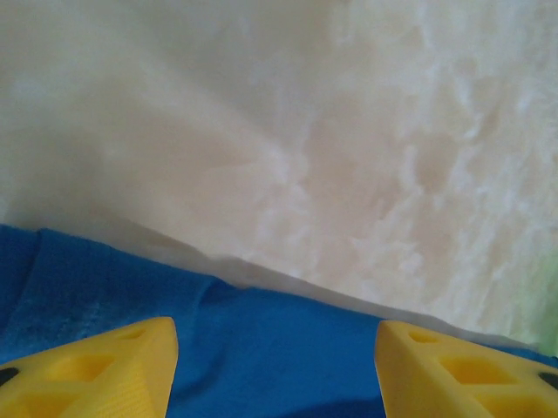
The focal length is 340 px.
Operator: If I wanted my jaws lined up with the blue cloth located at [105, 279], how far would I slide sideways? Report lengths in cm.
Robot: 5.1 cm left.
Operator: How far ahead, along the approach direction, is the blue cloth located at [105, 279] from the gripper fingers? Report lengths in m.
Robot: Close to 0.013 m.
